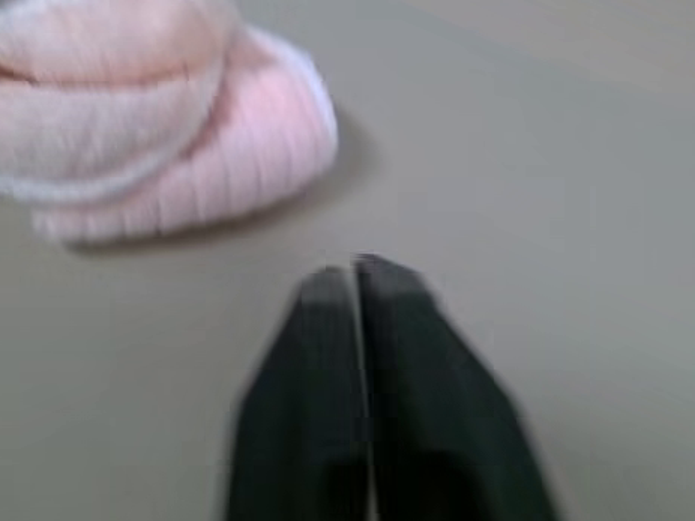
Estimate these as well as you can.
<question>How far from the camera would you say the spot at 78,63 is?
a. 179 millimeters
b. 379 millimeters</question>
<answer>a</answer>
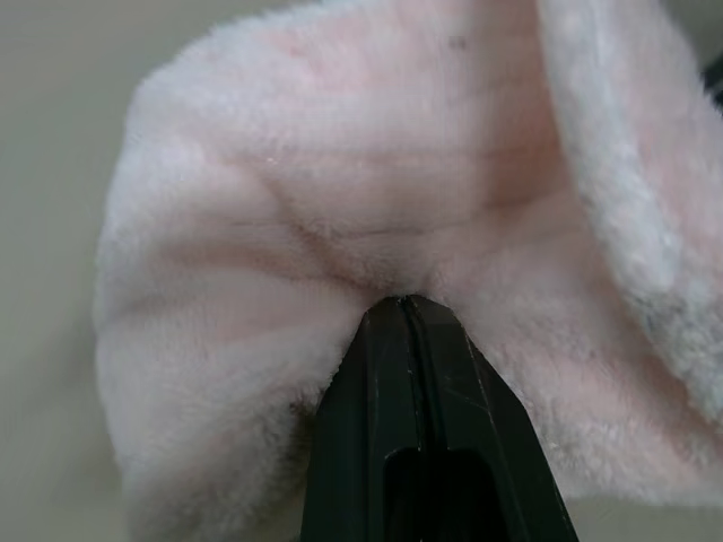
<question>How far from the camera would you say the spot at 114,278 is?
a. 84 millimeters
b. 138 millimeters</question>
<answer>a</answer>
